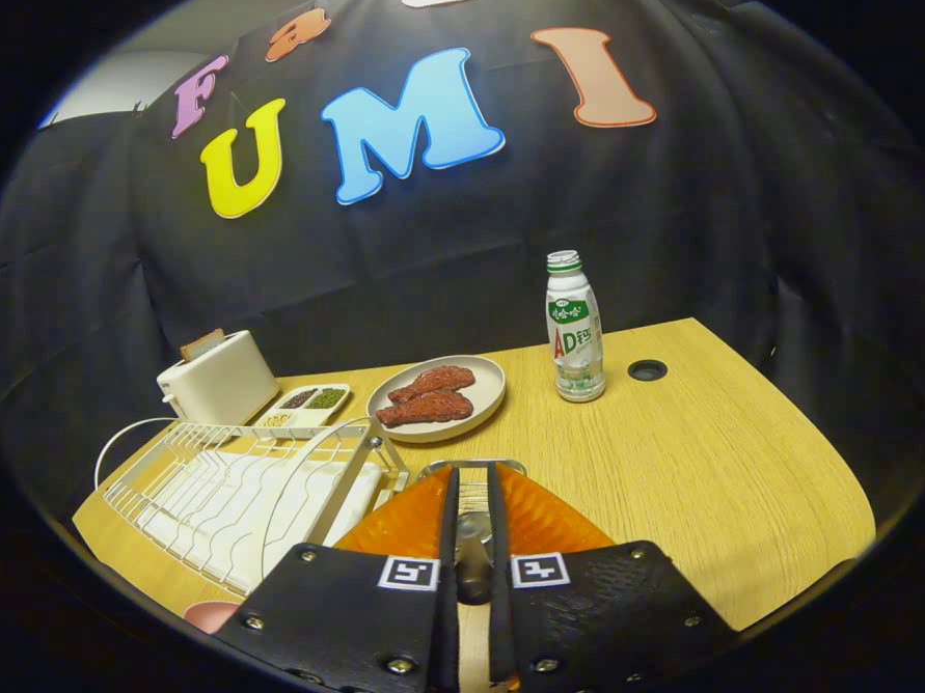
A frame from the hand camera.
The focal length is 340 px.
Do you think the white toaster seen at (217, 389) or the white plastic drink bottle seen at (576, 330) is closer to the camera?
white plastic drink bottle

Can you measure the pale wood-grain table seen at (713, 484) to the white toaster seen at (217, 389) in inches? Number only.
27.0

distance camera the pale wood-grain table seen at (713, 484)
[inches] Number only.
8.0

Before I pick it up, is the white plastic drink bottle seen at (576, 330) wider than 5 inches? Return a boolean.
False

